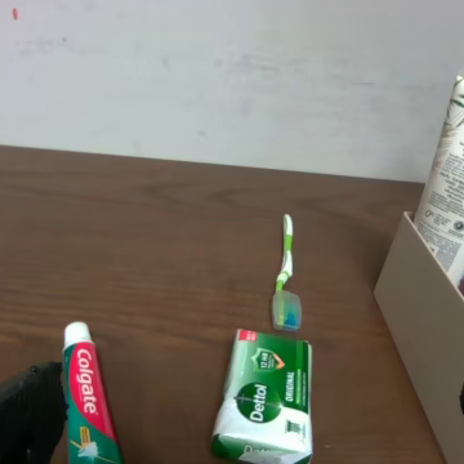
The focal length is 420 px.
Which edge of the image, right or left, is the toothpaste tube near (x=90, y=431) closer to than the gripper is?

left

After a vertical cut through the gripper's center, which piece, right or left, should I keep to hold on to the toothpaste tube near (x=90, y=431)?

left

